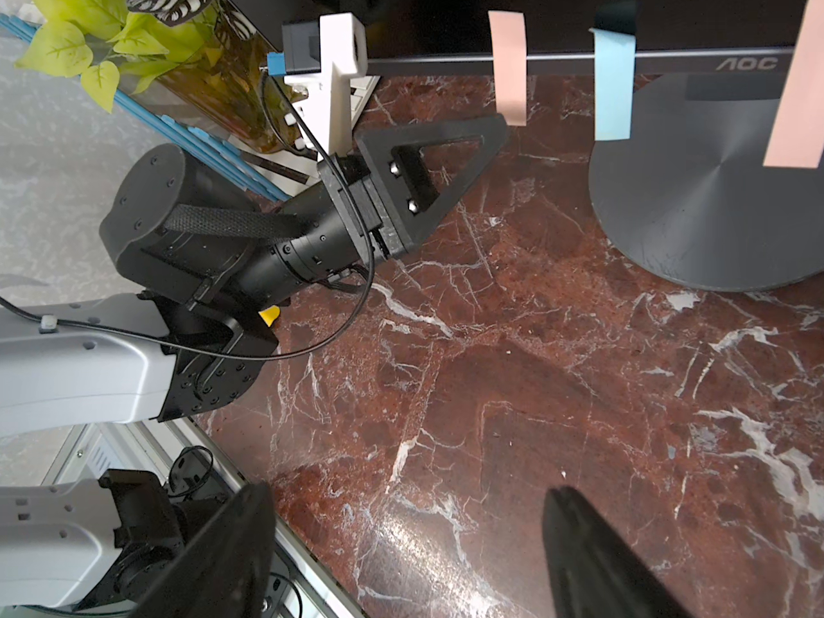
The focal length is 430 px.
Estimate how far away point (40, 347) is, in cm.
21.6
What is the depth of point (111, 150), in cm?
54.7
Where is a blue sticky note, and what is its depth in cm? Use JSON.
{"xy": [613, 45], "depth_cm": 22.5}
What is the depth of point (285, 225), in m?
0.26
